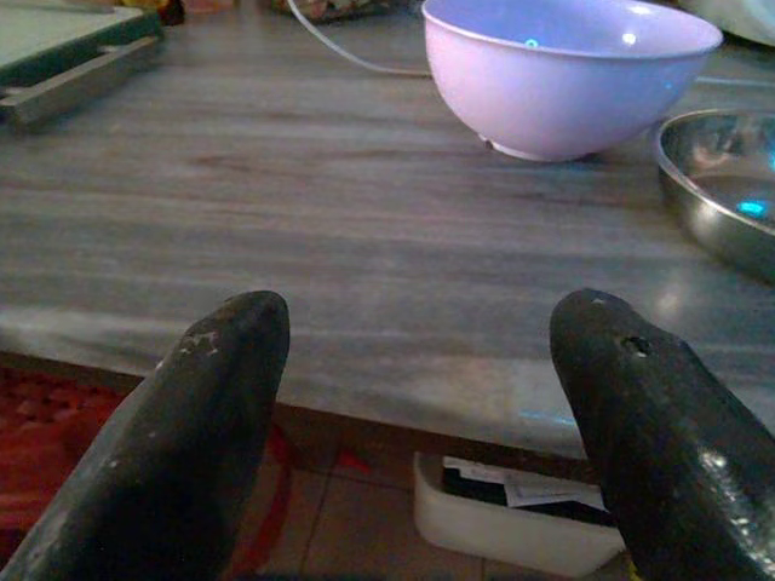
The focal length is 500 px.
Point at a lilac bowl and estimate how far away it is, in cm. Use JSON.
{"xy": [562, 74], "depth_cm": 20.6}
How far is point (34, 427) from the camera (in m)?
0.34
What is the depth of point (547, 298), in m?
0.20
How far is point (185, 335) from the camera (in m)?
0.08
